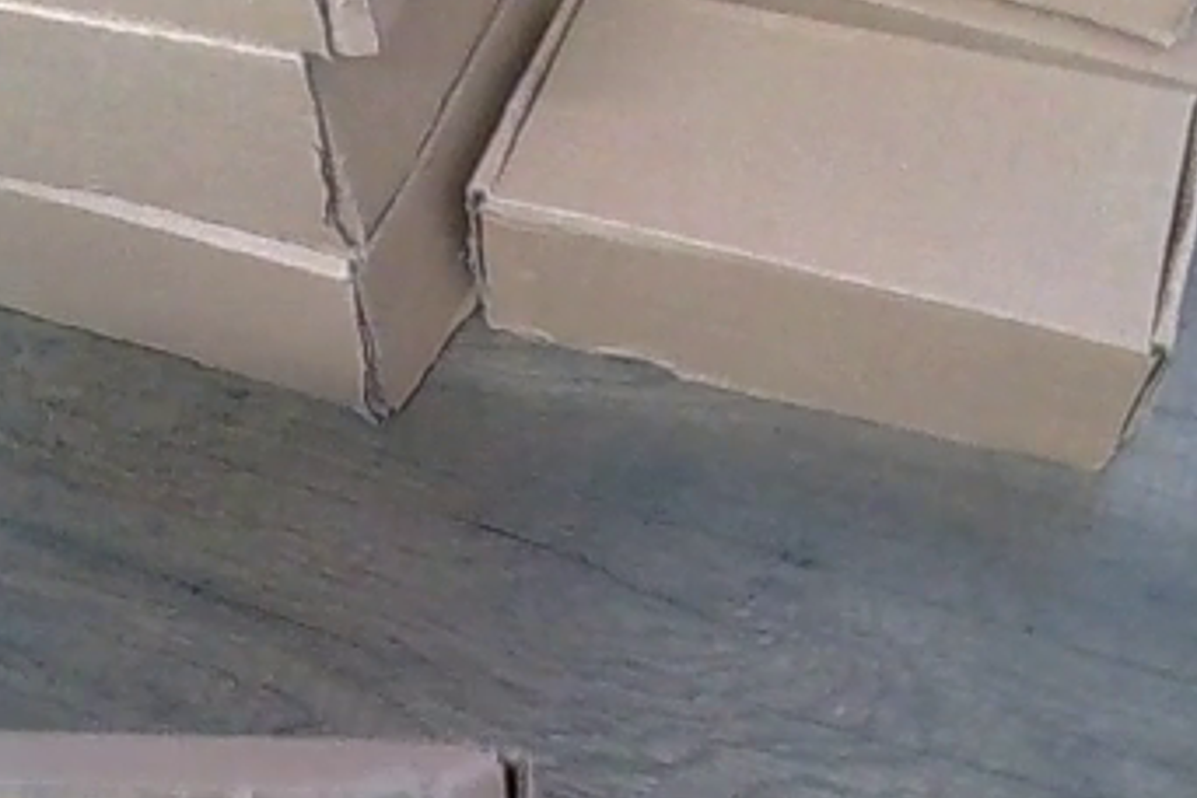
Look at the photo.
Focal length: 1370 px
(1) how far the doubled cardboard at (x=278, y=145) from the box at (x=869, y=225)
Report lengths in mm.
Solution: 151 mm
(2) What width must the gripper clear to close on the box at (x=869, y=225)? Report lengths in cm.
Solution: 10.6 cm
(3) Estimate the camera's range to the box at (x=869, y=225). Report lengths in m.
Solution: 0.351 m
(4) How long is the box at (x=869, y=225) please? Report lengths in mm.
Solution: 180 mm
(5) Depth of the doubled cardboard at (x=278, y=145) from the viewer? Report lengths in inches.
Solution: 12.3 in
